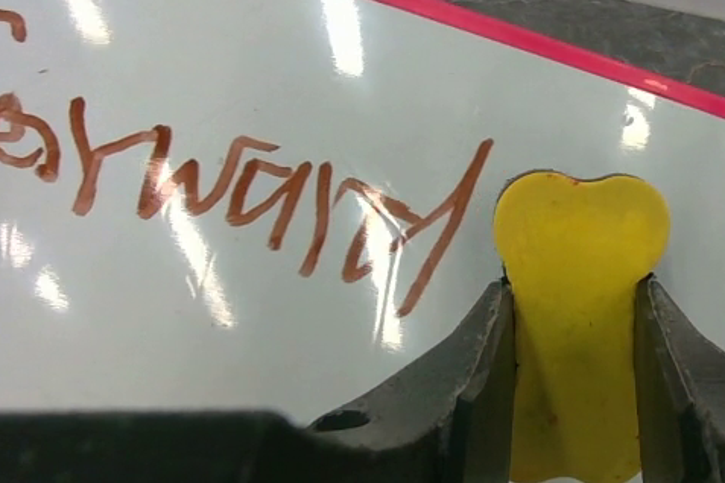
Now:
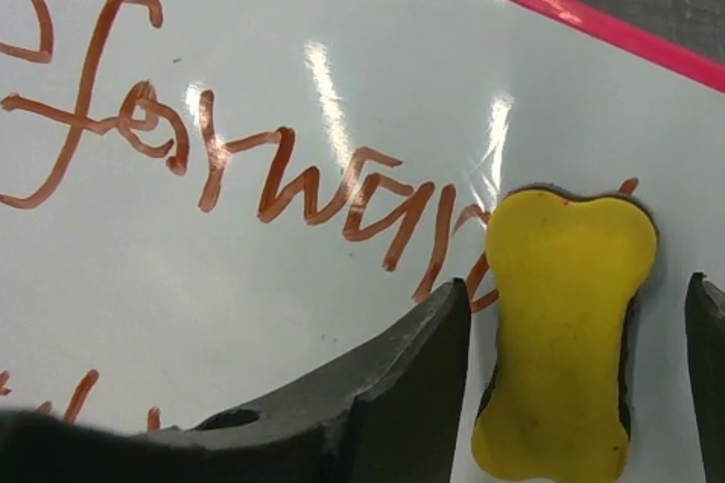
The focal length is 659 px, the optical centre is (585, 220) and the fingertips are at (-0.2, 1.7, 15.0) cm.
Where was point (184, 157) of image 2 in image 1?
[55, 163]
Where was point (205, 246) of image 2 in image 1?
[83, 249]
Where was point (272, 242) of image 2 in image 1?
[154, 236]
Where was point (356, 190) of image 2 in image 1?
[236, 177]
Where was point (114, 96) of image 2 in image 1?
out of view
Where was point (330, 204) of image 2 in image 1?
[211, 193]
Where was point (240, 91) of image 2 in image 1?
[112, 96]
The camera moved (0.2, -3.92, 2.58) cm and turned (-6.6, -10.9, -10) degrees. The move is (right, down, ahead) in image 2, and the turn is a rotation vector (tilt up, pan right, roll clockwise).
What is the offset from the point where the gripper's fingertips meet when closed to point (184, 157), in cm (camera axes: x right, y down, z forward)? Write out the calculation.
In image 1: (55, 163)
Lens distortion: small
With the camera's turn undone = (55, 163) rotated by (6.6, 10.9, 10) degrees = (248, 24)
Parallax in y = 24 − 157 = -133 px
Pixels from centre = 24 − 220 = -196 px
Depth = (focal length × move down − pixels from centre × move ahead) ÷ parallax = (659 × (-3.92) − (-196) × 2.58) ÷ (-133) = (-2583.28 − (-505.68)) ÷ (-133) = -2077.6 ÷ (-133) = 15.6 cm
Right of the camera = (x − centre x) × depth ÷ focal length = (184 − 585) × 15.6 ÷ 659 = -9.5 cm
Down from the camera = (y − centre y) × depth ÷ focal length = (157 − 220) × 15.6 ÷ 659 = -1.5 cm
From the fingertips = (right, down, depth) − fingertips = (-9.5, -1.5, 15.6) − (-0.2, 1.7, 15.0) = (-9.3, -3.2, 0.6) cm
Between the fingers? no
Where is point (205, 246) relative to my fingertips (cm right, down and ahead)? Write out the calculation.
In image 1: (83, 249)
Lens distortion: small
With the camera's turn undone = (83, 249) rotated by (6.6, 10.9, 10) degrees = (263, 106)
Parallax in y = 106 − 246 = -140 px
Pixels from centre = 106 − 220 = -114 px
Depth = (focal length × move down − pixels from centre × move ahead) ÷ parallax = (659 × (-3.92) − (-114) × 2.58) ÷ (-140) = (-2583.28 − (-294.12)) ÷ (-140) = -2289.16 ÷ (-140) = 16.4 cm
Right of the camera = (x − centre x) × depth ÷ focal length = (205 − 585) × 16.4 ÷ 659 = -9.5 cm
Down from the camera = (y − centre y) × depth ÷ focal length = (246 − 220) × 16.4 ÷ 659 = 0.6 cm
From the fingertips = (right, down, depth) − fingertips = (-9.5, 0.6, 16.4) − (-0.2, 1.7, 15.0) = (-9.3, -1.1, 1.4) cm
Between the fingers? no
